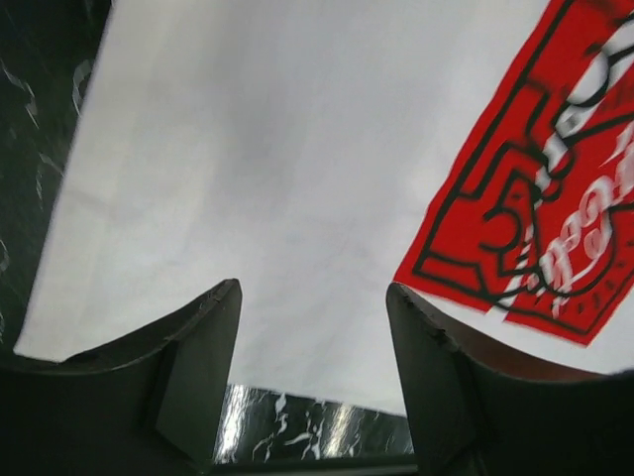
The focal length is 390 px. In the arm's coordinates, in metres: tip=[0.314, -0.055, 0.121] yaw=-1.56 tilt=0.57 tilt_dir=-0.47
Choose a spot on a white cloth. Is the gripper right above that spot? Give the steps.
White cloth: at (267, 169)
Going straight down, the gripper lands at: (267, 212)
Error right in the image ≈ 0.001 m
Error up in the image ≈ 0.028 m
Image right, in the arm's axes = (cos(yaw), sin(yaw)) = (cos(-1.56), sin(-1.56)) = (0.011, -1.000)
Image up, in the arm's axes = (-sin(yaw), cos(yaw)) = (1.000, 0.011)
Move = error right × image right + error up × image up = 0.001 × (0.011, -1.000) + 0.028 × (1.000, 0.011) = (0.028, -0.001) m
Target = tip + move = (0.314, -0.055) + (0.028, -0.001) = (0.342, -0.056) m
Length of the move = √(0.028² + (-0.001)²) = 0.028 m
Lined up (within 0.02 m)? 0.028 ≥ 0.02, so no
